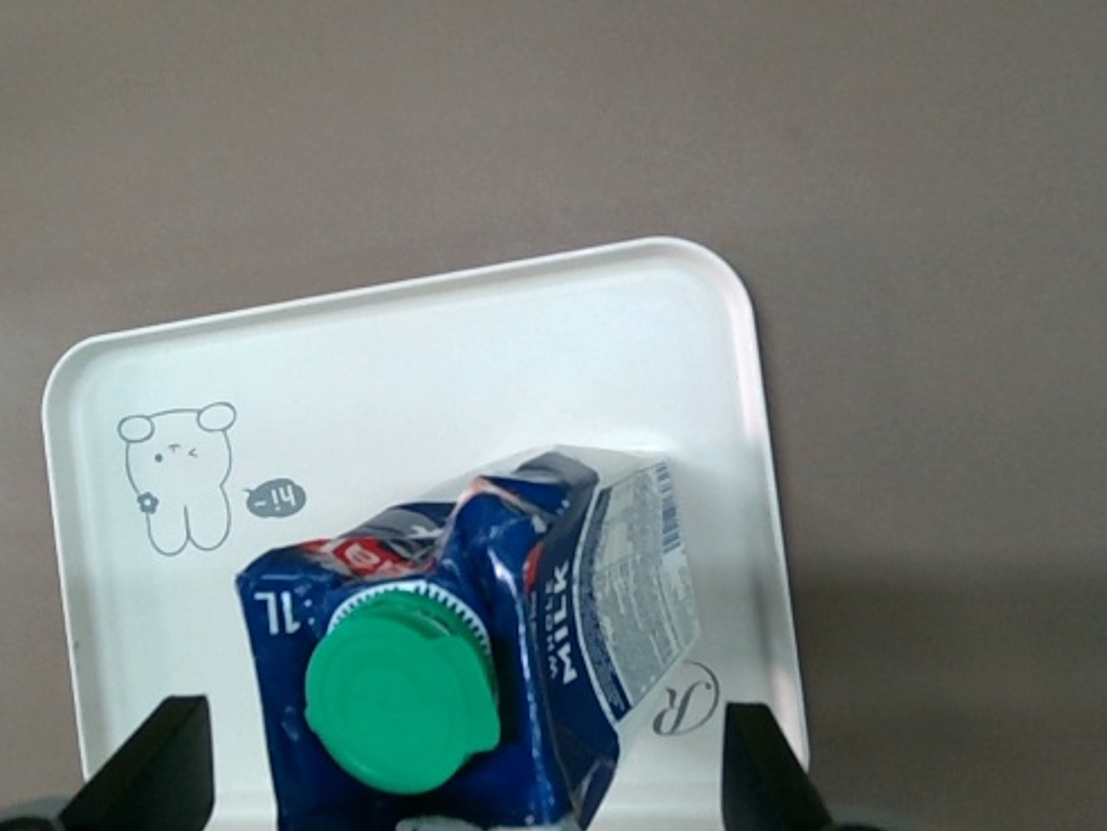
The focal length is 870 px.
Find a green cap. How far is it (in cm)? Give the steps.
Pixel: (400, 686)
Endpoints: (384, 590), (415, 794)
Span in pixels = √((415 - 384)² + (794 - 590)²) = 206 px
Real span ≈ 3.3 cm
Distance = focal length · real span / span in pixels = 870 · 3.3 / 206 = 13.9 cm
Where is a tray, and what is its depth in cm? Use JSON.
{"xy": [295, 416], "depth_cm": 36.5}
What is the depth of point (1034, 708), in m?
0.295
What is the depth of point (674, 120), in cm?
32.8
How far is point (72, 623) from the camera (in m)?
0.384
